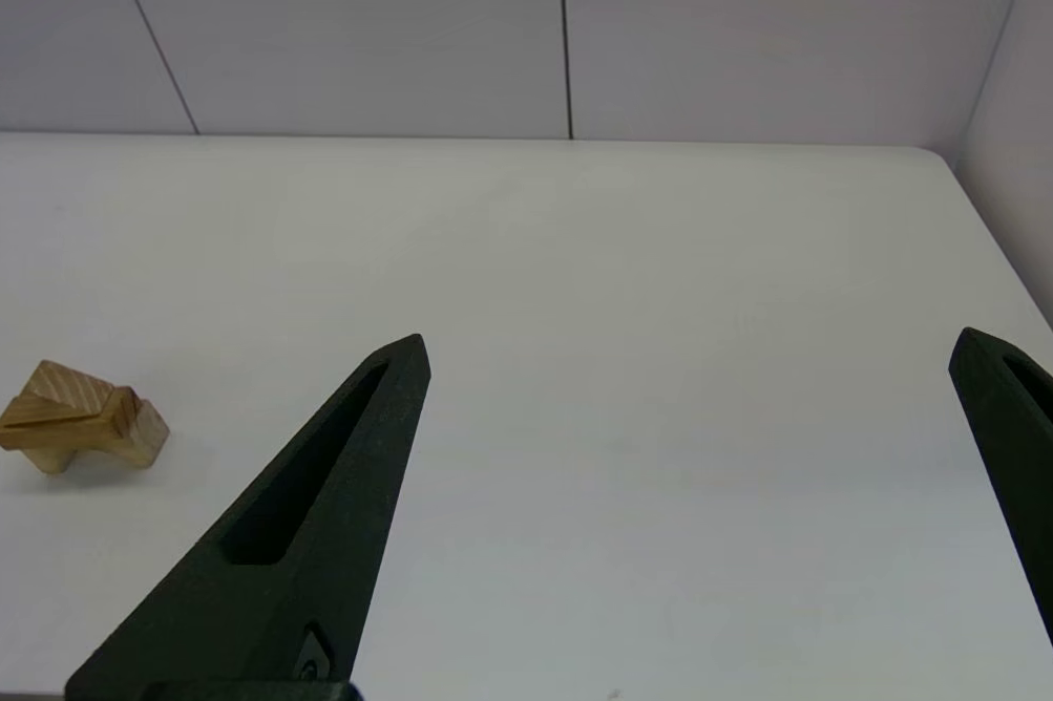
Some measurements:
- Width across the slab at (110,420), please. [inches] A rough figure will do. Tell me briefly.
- Around 3 inches, I'd say.
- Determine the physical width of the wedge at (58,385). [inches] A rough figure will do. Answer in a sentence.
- That'd be about 3 inches.
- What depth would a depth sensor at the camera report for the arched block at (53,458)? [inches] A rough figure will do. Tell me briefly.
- About 15 inches from the camera.
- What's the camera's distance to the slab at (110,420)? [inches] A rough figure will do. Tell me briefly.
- About 15 inches.
